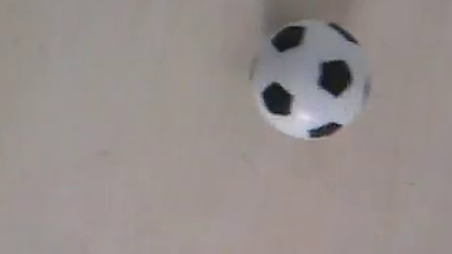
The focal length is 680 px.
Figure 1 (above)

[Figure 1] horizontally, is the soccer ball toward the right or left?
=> right
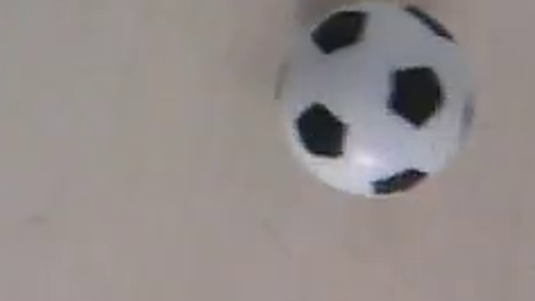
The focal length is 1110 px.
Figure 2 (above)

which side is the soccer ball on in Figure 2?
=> right
